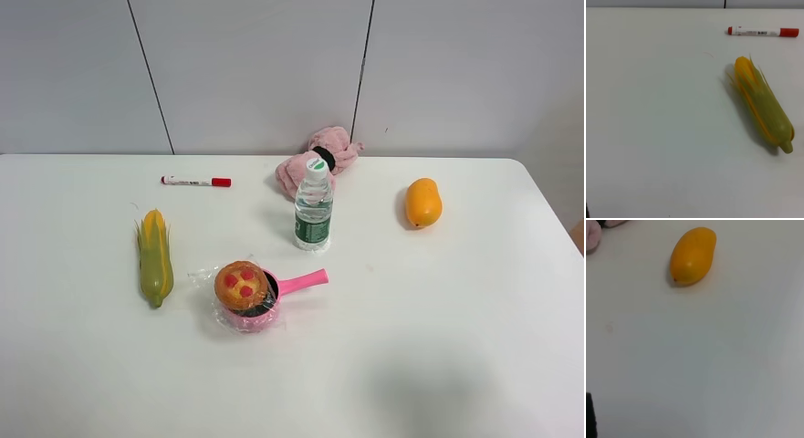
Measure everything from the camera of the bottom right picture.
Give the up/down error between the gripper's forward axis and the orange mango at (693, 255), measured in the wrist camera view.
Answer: Go 1.3 centimeters up.
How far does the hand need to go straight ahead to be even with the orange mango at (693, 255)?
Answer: 37.9 centimeters.
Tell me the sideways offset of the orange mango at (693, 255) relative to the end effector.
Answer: Around 3.6 centimeters to the left.
